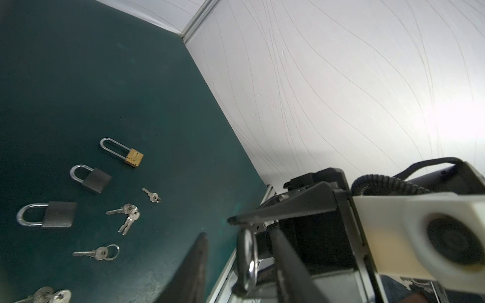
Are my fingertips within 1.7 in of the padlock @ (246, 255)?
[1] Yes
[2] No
[1] Yes
